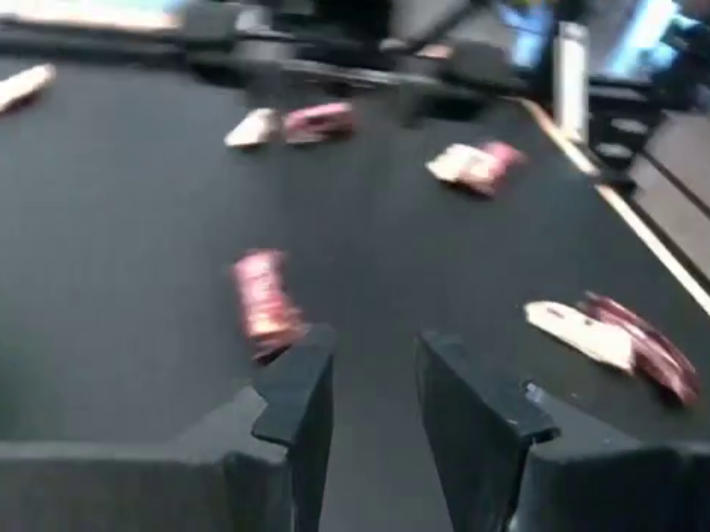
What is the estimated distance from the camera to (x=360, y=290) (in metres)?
0.368

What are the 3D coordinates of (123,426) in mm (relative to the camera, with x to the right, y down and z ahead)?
(-128, 89, 257)

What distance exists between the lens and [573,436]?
2.40 inches

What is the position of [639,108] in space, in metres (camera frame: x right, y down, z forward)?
(0.424, -0.235, 0.732)

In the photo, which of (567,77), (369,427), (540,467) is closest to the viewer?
(540,467)

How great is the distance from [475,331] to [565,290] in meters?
0.108

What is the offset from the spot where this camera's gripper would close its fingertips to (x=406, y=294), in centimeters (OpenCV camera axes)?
(3.4, 0.2, 26.3)

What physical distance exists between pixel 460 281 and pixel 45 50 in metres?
0.550

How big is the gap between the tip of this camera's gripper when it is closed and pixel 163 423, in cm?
20.2

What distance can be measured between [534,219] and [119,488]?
0.492 meters

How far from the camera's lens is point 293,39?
26.6 cm

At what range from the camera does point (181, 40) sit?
253 mm

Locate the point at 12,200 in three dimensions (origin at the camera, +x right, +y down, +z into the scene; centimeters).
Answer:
(-27.3, -5.2, 36.7)

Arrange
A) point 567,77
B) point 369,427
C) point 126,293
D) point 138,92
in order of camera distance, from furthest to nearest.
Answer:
point 567,77
point 138,92
point 126,293
point 369,427

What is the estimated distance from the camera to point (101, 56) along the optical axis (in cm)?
56.7

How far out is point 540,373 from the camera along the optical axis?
0.342 m

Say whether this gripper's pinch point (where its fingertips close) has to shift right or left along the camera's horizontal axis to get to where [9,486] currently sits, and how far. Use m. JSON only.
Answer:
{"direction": "left", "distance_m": 0.031}

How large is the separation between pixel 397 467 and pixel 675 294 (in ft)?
1.053

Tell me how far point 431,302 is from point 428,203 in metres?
0.132

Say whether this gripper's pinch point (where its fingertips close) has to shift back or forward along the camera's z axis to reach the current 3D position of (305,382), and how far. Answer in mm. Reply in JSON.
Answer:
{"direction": "back", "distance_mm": 33}

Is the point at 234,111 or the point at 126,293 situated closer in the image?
the point at 126,293

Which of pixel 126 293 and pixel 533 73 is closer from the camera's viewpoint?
pixel 126 293

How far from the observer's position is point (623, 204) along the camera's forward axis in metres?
0.536

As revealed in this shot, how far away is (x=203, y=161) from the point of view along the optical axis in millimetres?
451

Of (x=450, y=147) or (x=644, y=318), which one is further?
(x=450, y=147)

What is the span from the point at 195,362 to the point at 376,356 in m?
0.118

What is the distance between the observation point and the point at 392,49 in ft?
0.896
